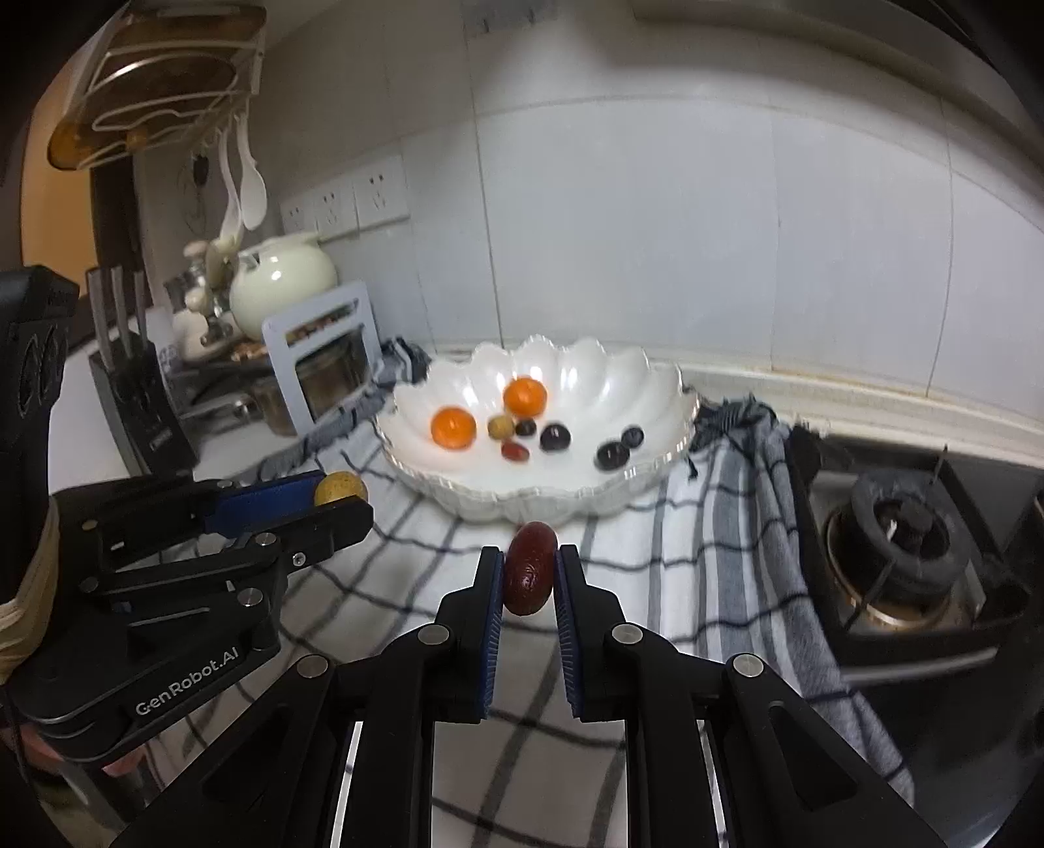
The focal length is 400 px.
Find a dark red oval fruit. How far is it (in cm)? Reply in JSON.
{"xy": [530, 578], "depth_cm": 11.6}
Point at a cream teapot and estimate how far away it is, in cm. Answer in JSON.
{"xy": [281, 287], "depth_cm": 39.7}
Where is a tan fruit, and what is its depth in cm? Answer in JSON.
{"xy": [338, 486], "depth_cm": 14.1}
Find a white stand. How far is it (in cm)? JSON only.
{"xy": [285, 364], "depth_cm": 38.3}
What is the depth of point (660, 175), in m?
0.333
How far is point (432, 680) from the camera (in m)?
0.068
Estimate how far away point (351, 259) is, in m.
0.501
